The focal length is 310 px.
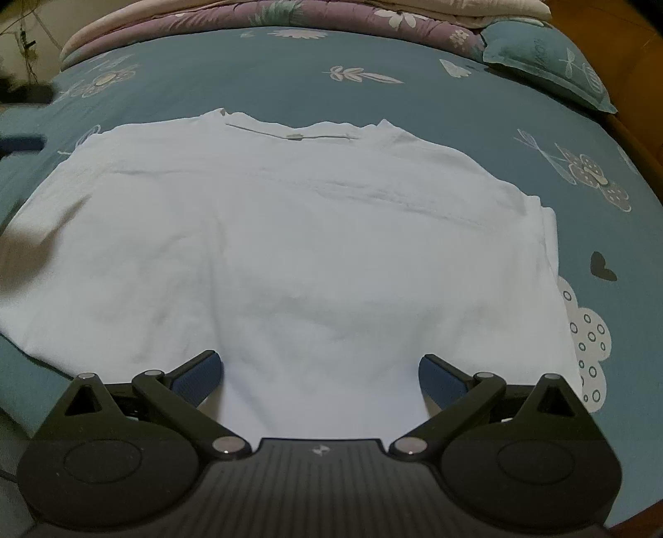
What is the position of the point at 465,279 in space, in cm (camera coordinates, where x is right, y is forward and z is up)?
(9.0, 18.1, 0.4)

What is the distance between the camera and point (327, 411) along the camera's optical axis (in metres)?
0.136

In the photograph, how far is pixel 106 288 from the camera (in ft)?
0.539

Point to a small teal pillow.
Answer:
[551,66]

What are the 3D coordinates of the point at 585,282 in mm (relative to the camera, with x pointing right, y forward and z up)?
(225, 195, 3)

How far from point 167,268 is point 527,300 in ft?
0.770

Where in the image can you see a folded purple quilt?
(331, 20)

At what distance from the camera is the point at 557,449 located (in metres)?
0.046

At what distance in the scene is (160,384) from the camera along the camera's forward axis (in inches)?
3.36

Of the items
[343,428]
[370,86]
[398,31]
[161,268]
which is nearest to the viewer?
[343,428]

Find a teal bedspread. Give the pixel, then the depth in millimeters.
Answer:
(289, 70), 396 millimeters

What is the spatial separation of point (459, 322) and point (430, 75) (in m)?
0.506

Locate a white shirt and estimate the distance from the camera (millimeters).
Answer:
(289, 231), 196 millimeters

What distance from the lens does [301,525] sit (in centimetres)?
3.8

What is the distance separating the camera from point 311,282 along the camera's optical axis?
0.175 meters

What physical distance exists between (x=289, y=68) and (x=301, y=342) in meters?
0.453

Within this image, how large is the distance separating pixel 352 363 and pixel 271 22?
38.63 inches

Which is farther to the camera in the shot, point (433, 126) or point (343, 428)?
point (433, 126)

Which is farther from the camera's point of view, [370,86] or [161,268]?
[370,86]

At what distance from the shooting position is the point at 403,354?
0.154 meters

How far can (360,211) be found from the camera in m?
0.210
